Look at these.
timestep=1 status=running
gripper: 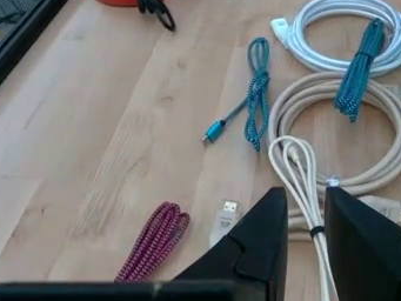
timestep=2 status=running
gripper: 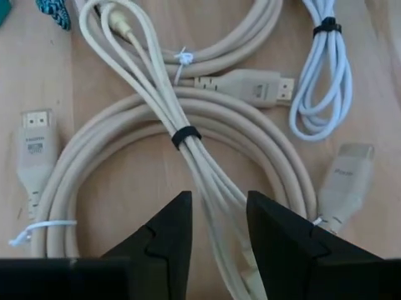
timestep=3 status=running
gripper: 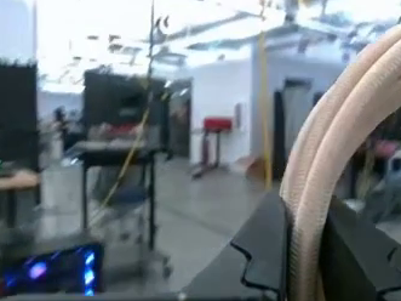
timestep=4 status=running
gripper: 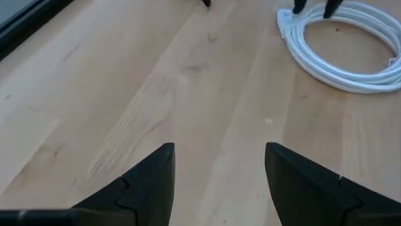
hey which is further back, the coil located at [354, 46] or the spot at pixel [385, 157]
the coil located at [354, 46]
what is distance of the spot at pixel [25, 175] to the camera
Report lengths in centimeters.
20.9 cm
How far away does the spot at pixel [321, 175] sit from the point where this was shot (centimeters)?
7.7 cm
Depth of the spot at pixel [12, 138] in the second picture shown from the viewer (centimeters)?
14.2 cm
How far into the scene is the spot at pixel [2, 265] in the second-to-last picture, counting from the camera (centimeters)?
224.7 cm
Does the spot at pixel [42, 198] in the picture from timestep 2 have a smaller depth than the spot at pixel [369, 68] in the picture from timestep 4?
yes
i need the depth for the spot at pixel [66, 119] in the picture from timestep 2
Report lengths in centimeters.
14.6 cm
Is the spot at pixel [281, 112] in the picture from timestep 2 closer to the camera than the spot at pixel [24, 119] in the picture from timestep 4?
yes
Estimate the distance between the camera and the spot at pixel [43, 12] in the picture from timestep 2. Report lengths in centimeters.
14.8 cm
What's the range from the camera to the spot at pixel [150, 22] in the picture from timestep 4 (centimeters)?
32.7 cm
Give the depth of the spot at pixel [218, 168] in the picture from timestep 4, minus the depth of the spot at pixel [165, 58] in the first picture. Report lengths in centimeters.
-21.8 cm
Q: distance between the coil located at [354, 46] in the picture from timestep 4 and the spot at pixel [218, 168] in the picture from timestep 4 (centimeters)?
22.1 cm
